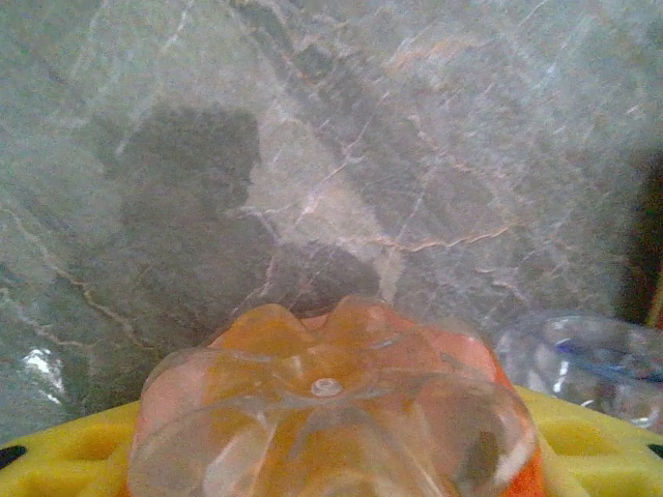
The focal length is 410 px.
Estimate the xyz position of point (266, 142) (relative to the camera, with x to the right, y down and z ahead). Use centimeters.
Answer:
(-1.3, -2.3, 8.9)

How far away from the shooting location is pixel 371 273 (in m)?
0.104

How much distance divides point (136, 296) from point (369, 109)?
2.64 inches

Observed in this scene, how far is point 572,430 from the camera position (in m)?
0.068

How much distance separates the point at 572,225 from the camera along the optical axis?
123mm

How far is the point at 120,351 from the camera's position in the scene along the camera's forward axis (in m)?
0.088

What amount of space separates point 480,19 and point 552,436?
0.308ft

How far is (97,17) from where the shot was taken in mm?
75

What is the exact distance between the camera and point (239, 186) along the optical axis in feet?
0.293

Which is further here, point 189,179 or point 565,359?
point 565,359

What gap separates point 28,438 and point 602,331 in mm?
153

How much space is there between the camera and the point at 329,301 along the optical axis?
102 millimetres

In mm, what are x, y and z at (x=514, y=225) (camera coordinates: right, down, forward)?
(54, -7, 116)

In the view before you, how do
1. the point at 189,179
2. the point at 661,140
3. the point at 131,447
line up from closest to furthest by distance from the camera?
the point at 131,447
the point at 189,179
the point at 661,140

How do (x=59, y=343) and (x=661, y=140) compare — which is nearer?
(x=59, y=343)

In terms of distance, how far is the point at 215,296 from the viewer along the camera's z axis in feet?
0.303

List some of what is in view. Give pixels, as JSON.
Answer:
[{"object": "clear bottle", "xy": [591, 357]}]
